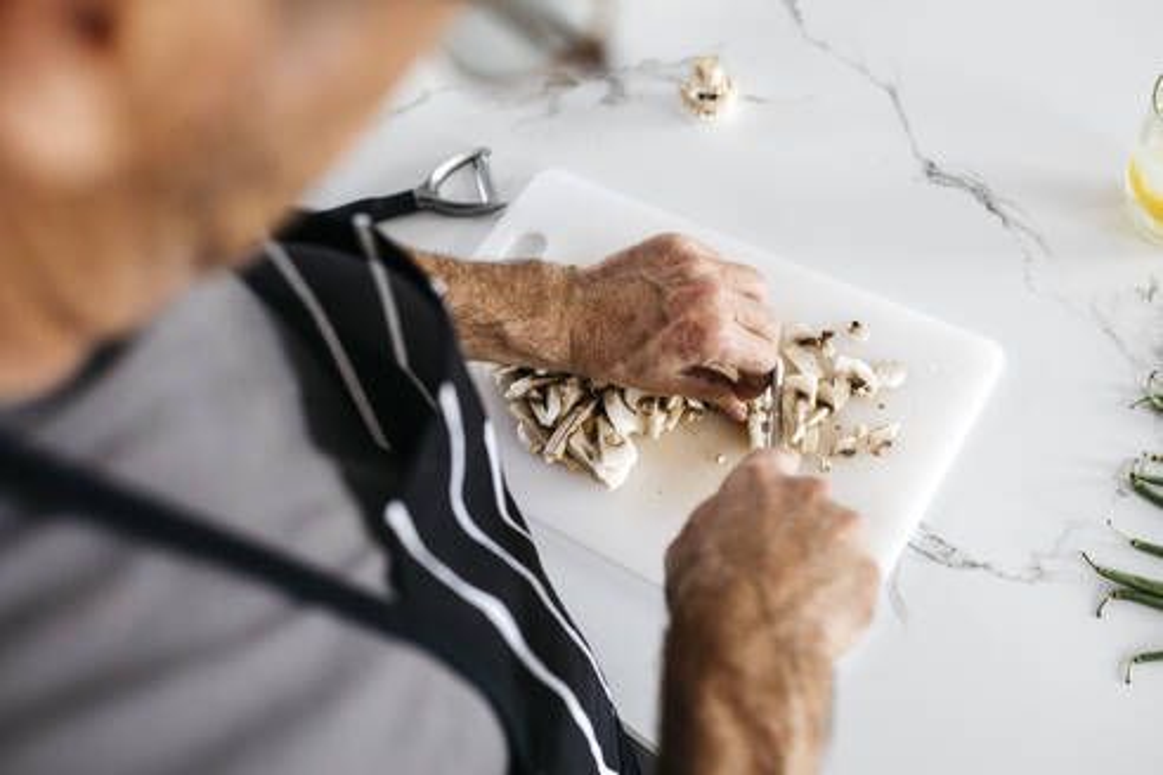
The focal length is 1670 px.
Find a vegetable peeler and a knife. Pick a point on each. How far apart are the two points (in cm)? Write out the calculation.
Vegetable peeler: at (452, 204), depth: about 104.9 cm
Knife: at (776, 405), depth: about 93.1 cm
Difference across the image: about 22.7 cm
Depth difference = 104.9 - 93.1 = 11.8 cm
Total distance = sqrt(difference across the image^2 + depth difference^2) = sqrt(22.7^2 + 11.8^2) = 25.6 cm
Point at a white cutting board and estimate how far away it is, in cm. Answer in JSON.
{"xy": [698, 445], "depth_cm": 95.0}
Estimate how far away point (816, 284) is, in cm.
99.3
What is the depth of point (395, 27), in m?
0.524
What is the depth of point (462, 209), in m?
1.049
